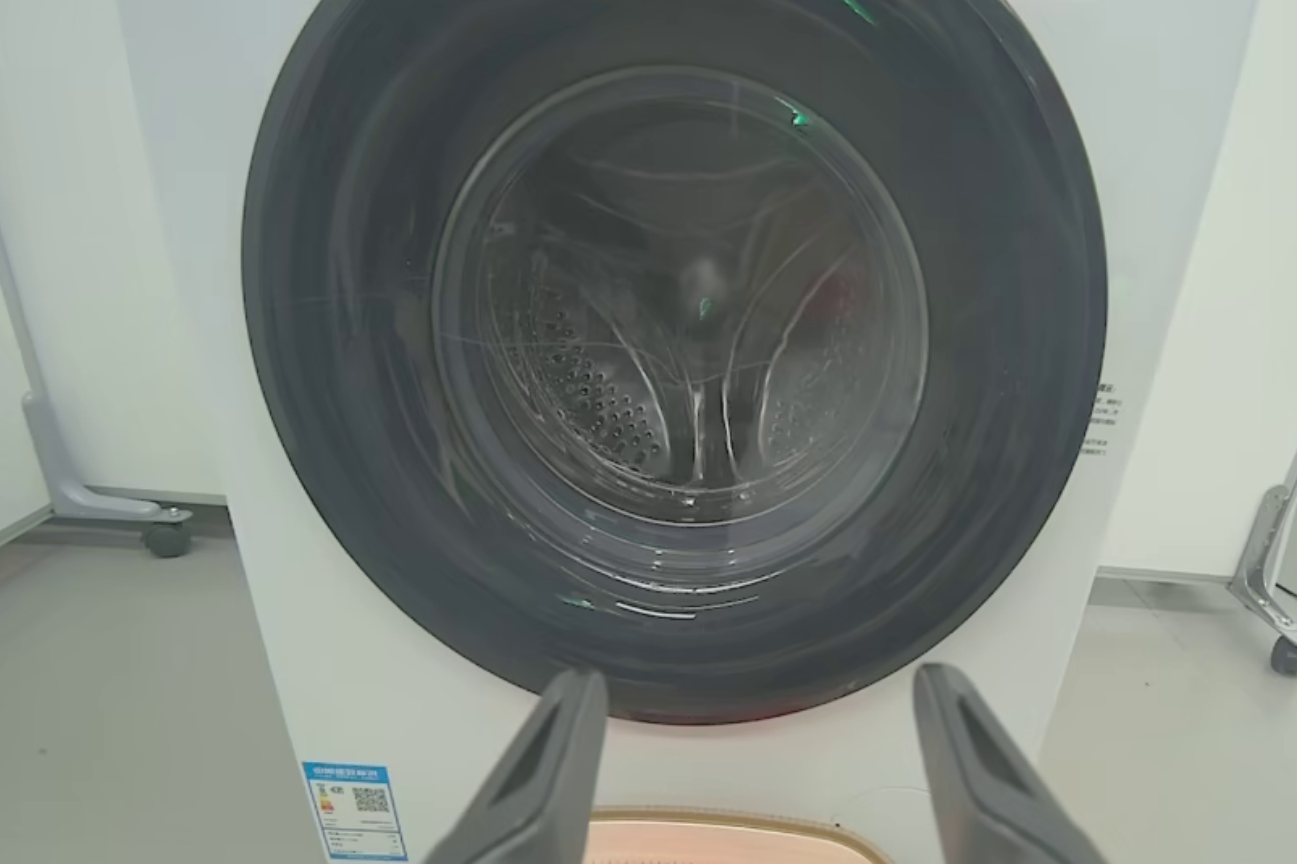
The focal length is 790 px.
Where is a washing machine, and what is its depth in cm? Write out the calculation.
Pixel: (604, 273)
Edges: (218, 432), (1129, 432)
Span in pixels = 1129 − 218 = 911 px
True span ≈ 55.4 cm
Depth = focal length × true span / span in pixels = 790 × 55.4 / 911 = 48.0 cm
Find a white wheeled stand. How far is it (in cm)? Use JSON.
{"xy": [79, 504], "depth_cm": 102.3}
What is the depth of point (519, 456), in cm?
51.3
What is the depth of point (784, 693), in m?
0.523
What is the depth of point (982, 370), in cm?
44.6
